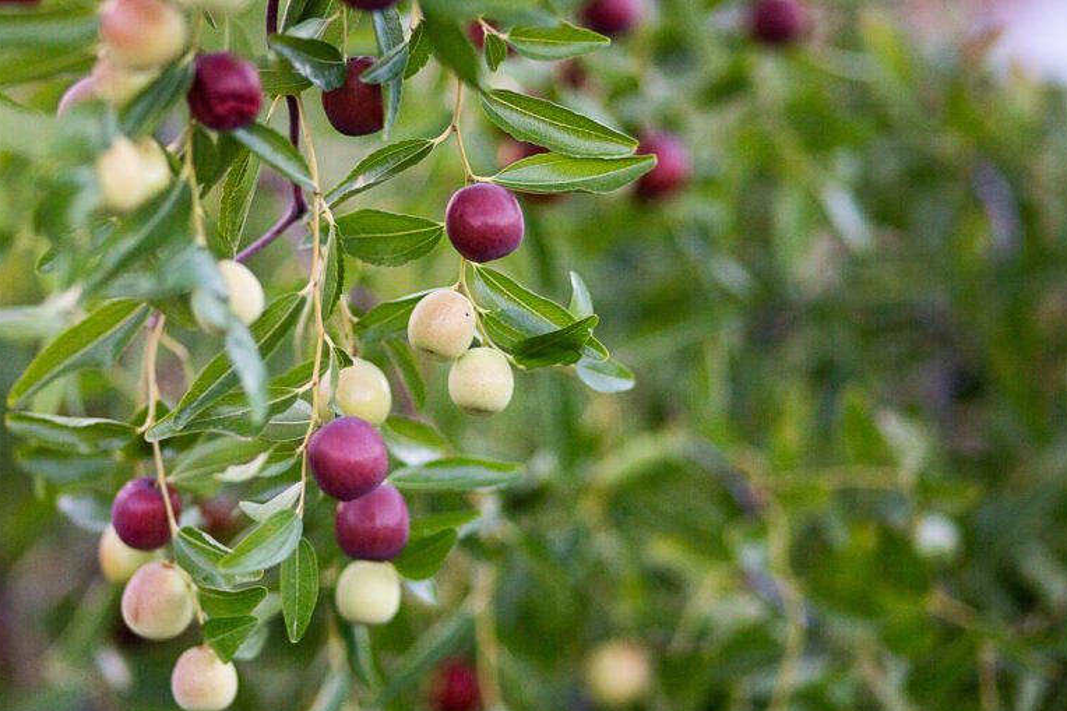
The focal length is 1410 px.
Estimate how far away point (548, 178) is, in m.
0.368
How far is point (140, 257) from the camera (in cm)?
30.0
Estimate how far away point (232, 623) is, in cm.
34.4
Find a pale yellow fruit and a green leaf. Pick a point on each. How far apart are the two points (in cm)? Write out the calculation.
Pale yellow fruit: pixel (141, 30), depth: about 28.4 cm
Green leaf: pixel (571, 173), depth: about 36.7 cm
Gap across the image: about 10.0 cm
Depth gap = 36.7 - 28.4 = 8.3 cm
Straight-line distance = sqrt(gap across the image^2 + depth gap^2) = sqrt(10.0^2 + 8.3^2) = 13.0 cm
